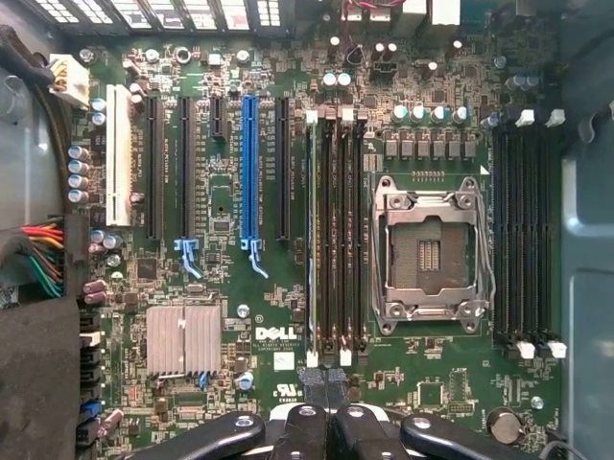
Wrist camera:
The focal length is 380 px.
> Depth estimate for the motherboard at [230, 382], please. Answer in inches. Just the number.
9.6
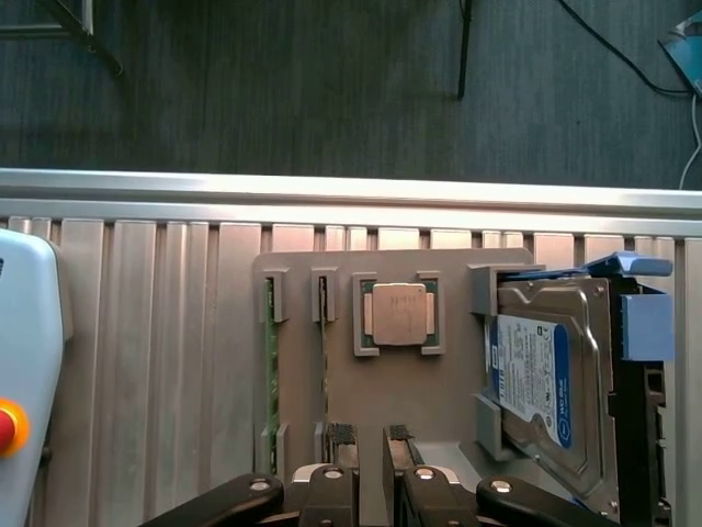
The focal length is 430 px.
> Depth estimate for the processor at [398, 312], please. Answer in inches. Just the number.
12.0
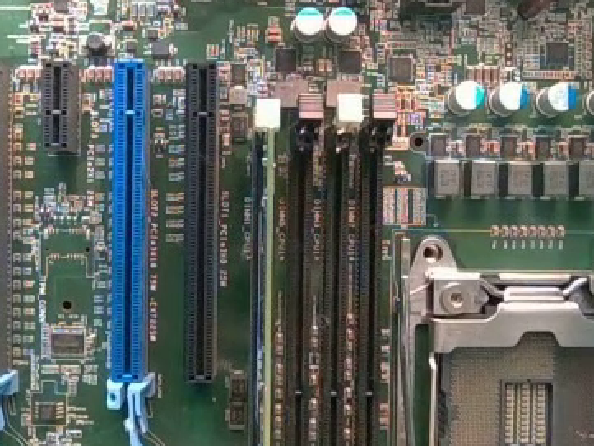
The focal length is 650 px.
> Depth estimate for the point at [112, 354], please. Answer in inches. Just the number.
7.1
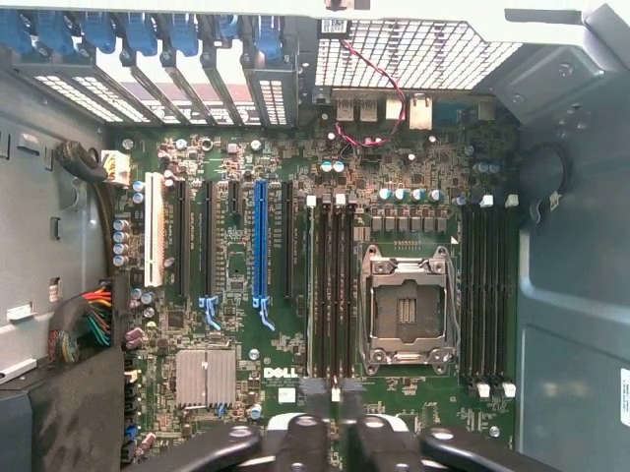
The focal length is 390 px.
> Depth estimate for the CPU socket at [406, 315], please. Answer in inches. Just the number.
12.2
